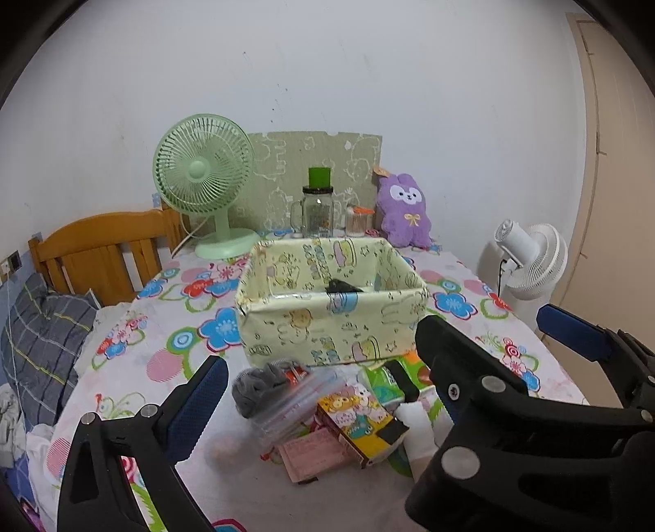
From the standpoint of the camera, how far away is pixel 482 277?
2.892 ft

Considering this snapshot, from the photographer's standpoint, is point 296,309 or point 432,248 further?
point 432,248

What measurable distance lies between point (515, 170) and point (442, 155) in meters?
0.344

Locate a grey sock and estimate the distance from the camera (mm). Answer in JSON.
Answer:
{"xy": [261, 383], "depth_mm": 199}

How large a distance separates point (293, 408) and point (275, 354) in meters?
0.063

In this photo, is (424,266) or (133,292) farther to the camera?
(133,292)

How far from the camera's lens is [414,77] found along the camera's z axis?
1.659 ft

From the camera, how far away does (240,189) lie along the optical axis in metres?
0.459

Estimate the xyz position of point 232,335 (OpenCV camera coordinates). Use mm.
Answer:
(-132, 67, 318)

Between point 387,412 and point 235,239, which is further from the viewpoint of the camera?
point 235,239

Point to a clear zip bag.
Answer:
(292,403)

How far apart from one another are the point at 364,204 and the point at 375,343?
0.525m

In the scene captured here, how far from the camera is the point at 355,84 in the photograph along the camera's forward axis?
51.5cm

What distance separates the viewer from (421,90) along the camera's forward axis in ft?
1.734

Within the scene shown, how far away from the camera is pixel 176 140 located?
35.4 centimetres

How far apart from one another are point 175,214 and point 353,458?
27.62 inches

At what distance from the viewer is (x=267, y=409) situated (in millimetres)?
202

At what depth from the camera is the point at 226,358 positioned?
28.3 cm

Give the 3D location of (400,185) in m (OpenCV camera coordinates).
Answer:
(0.188, -0.269, 0.618)
